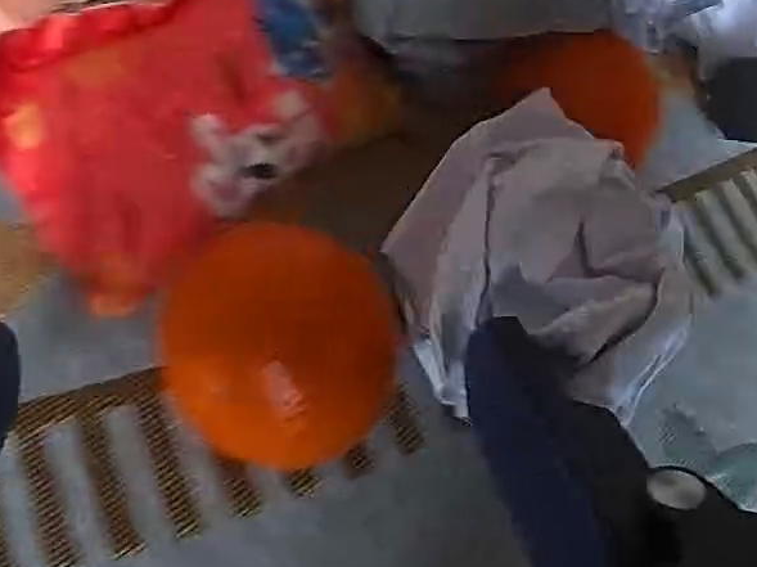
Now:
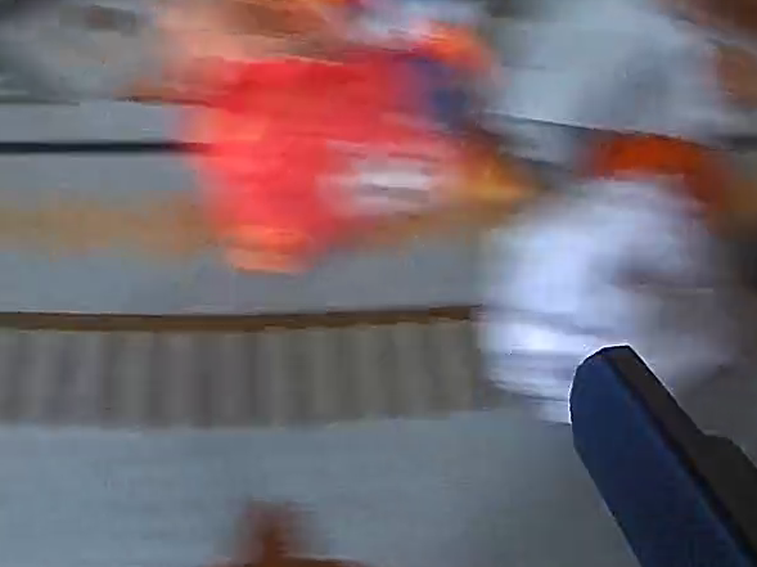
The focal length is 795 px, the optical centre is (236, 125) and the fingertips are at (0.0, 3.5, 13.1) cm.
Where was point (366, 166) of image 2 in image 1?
[216, 146]
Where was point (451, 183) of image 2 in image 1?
[312, 136]
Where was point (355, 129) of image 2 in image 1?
[190, 90]
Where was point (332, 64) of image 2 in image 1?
[145, 5]
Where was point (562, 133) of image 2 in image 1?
[439, 47]
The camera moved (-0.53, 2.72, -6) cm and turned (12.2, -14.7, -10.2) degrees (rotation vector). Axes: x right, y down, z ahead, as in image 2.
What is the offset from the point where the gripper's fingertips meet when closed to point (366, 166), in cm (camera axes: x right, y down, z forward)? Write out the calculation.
In image 1: (216, 146)
Lens distortion: small
With the camera's turn undone = (216, 146) rotated by (-12.2, 14.7, 10.2) degrees = (406, 337)
Disparity in y = 337 - 166 = 171 px
Pixels from centre = 337 - 125 = 212 px
Depth = (focal length * move down - pixels from centre * move ahead) / disparity = (795 * 2.72 - 212 * (-6)) / 171 = (2162.4 - (-1272)) / 171 = 3434.4 / 171 = 20.1 cm
Right of the camera = (x - centre x) * depth / focal length = (366 - 236) * 20.1 / 795 = 3.3 cm
Down from the camera = (y - centre y) * depth / focal length = (166 - 125) * 20.1 / 795 = 1.0 cm
From the fingertips = (right, down, depth) - fingertips = (3.3, 1.0, 20.1) - (0.0, 3.5, 13.1) = (3.3, -2.5, 7.0) cm
Would the fingertips close on that exact spot? no
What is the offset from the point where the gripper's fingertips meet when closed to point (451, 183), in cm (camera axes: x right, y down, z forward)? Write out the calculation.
In image 1: (312, 136)
Lens distortion: small
With the camera's turn undone = (312, 136) rotated by (-12.2, 14.7, 10.2) degrees = (513, 349)
Disparity in y = 349 - 183 = 166 px
Pixels from centre = 349 - 125 = 224 px
Depth = (focal length * move down - pixels from centre * move ahead) / disparity = (795 * 2.72 - 224 * (-6)) / 166 = (2162.4 - (-1344)) / 166 = 3506.4 / 166 = 21.1 cm
Right of the camera ≈ 5.9 cm
Down from the camera ≈ 1.6 cm
From the fingertips = (right, down, depth) - fingertips = (5.9, 1.6, 21.1) - (0.0, 3.5, 13.1) = (5.9, -1.9, 8.0) cm
Would the fingertips close on that exact spot? no
